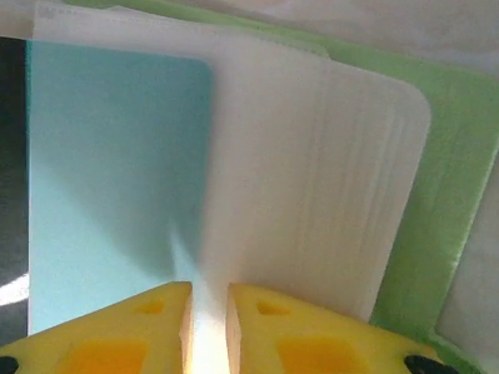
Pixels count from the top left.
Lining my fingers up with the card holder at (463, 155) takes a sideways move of 3.4 cm right.
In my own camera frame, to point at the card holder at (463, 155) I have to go up.
